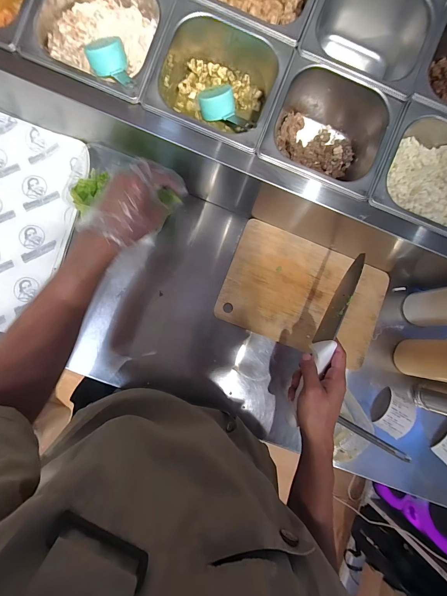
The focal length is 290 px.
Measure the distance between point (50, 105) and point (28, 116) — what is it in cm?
5.1

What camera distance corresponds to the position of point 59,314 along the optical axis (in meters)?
0.32

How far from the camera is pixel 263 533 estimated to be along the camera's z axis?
23.1 centimetres

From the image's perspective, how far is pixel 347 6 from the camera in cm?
45.7

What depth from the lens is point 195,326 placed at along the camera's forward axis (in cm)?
87.0

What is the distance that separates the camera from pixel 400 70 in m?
0.46

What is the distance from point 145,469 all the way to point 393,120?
1.767 ft

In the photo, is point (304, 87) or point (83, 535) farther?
point (304, 87)

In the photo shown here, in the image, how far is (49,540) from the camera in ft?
0.53

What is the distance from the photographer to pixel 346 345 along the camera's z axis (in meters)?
0.55

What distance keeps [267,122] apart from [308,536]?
49.8 centimetres

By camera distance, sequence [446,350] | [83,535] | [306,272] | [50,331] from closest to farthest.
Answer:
[83,535] → [50,331] → [446,350] → [306,272]

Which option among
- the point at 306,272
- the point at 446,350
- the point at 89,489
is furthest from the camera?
the point at 306,272

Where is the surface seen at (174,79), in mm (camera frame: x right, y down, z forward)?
(-76, -340, 458)

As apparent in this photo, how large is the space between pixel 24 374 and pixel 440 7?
2.383 feet

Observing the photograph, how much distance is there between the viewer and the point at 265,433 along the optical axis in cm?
51.8

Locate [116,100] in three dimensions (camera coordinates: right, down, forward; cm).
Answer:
(-15.8, -28.9, 43.4)

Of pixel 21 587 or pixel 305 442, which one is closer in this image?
pixel 21 587

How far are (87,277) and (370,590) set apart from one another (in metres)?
1.52

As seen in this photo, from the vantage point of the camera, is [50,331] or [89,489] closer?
[89,489]

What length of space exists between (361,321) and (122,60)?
1.886 feet

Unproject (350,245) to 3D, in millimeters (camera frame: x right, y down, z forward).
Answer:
(247, -101, 564)

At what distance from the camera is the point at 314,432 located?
37.1 centimetres
